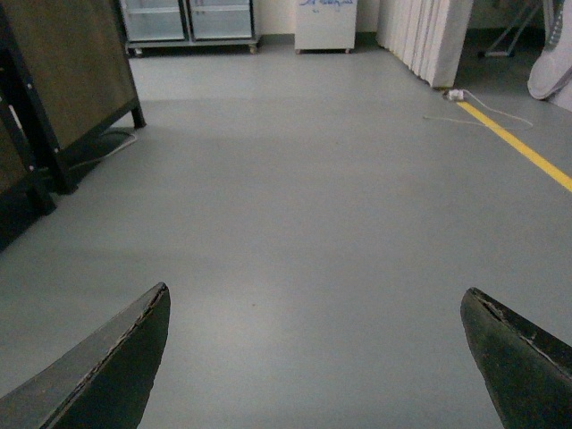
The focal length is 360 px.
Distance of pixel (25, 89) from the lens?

1.036 metres.

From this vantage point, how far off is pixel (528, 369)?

0.075 metres.

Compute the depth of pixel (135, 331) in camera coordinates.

0.079 metres.

